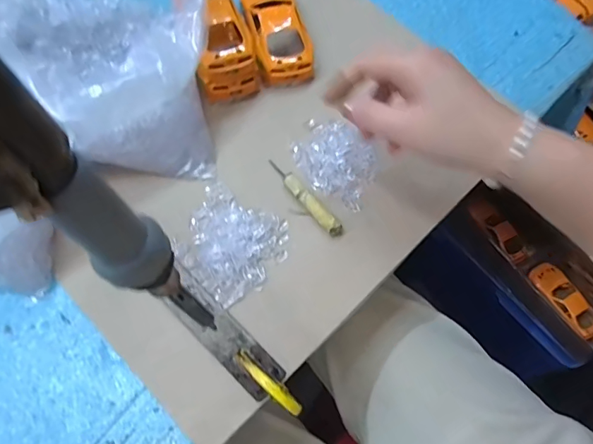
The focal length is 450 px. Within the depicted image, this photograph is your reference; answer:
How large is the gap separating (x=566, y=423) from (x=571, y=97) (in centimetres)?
34.6

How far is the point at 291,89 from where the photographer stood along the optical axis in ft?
1.46

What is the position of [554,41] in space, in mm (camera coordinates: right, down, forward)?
(271, -190, 480)

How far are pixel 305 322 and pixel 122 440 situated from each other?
0.15 m

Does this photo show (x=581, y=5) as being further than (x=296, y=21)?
Yes

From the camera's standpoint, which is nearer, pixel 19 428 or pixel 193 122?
pixel 19 428

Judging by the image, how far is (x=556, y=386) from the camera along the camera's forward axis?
2.583 ft

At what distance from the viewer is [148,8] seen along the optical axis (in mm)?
450

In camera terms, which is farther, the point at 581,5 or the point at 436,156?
the point at 581,5

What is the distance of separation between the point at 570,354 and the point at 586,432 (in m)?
0.31

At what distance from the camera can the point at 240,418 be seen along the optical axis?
316 mm

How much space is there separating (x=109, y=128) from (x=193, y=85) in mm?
87

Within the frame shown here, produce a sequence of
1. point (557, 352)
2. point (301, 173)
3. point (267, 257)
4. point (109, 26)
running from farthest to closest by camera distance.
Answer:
point (557, 352) → point (109, 26) → point (301, 173) → point (267, 257)

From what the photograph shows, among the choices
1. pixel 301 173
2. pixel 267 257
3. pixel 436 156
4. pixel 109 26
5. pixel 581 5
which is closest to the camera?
pixel 436 156

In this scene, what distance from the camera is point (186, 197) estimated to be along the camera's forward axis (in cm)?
43.6

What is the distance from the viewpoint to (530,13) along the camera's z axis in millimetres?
494

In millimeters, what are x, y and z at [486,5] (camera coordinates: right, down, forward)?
(205, -233, 496)

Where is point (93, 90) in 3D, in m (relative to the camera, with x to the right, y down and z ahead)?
(-0.147, -0.095, 0.332)

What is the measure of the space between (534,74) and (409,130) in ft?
0.82

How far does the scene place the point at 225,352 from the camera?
330 millimetres

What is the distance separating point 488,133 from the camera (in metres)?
0.28

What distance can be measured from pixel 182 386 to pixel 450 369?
0.816 feet

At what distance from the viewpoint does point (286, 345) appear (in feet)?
1.11
